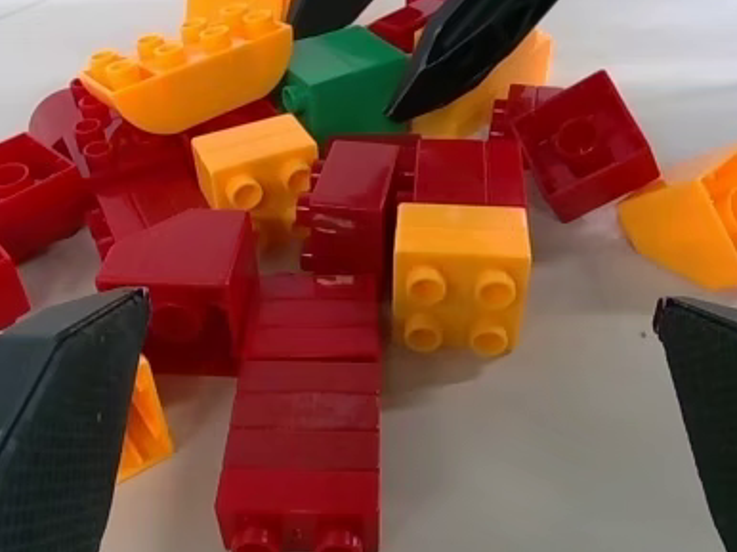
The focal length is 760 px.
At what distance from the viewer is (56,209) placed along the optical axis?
0.20 m

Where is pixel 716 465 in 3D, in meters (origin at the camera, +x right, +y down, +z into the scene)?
(0.042, 0.023, 0.091)

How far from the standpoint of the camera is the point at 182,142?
217mm

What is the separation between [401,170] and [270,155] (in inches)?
1.34

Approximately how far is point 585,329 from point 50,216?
0.472 ft

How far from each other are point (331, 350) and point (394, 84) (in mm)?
100

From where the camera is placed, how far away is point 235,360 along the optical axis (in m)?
0.17

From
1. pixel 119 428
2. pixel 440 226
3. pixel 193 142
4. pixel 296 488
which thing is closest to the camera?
pixel 119 428

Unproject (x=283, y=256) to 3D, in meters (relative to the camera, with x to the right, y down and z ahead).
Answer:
(-0.023, -0.005, 0.204)

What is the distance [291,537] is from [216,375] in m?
0.05

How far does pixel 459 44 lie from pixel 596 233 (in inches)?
2.62

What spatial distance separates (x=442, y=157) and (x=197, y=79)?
73 millimetres

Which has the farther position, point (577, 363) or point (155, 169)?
point (155, 169)

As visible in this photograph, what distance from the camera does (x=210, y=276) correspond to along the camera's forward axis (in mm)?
159

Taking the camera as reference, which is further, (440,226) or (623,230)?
(623,230)

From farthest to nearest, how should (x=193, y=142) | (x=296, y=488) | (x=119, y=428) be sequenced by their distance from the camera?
(x=193, y=142) > (x=296, y=488) > (x=119, y=428)

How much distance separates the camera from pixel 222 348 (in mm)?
170

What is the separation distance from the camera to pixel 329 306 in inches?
6.86

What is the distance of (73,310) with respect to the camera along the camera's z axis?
0.09 meters

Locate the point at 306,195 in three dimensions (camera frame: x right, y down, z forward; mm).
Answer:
(-15, -19, 182)

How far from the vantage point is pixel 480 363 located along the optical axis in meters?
0.18

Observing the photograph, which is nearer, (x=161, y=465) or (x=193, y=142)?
(x=161, y=465)

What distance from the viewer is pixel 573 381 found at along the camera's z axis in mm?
174
